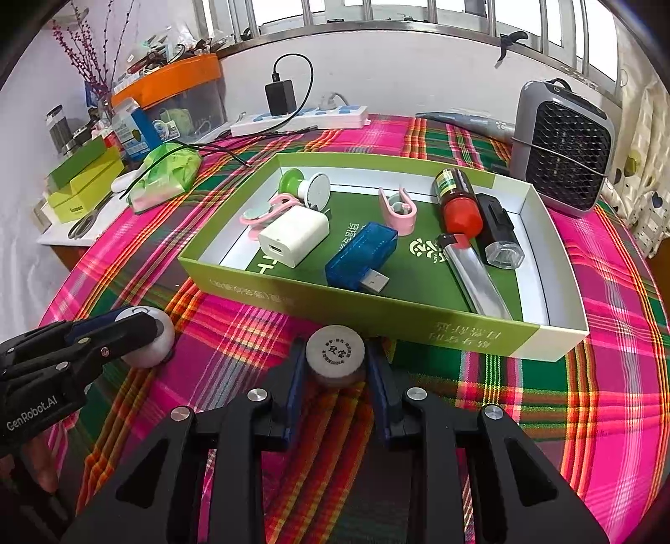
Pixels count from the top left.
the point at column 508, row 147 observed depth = 12.0 inches
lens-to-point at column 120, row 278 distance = 7.6 inches
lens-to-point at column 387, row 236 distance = 6.2 inches
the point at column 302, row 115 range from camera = 14.6 inches
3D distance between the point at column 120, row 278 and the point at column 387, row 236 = 9.8 inches
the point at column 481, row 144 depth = 12.1 inches
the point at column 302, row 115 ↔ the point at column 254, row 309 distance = 14.5 inches
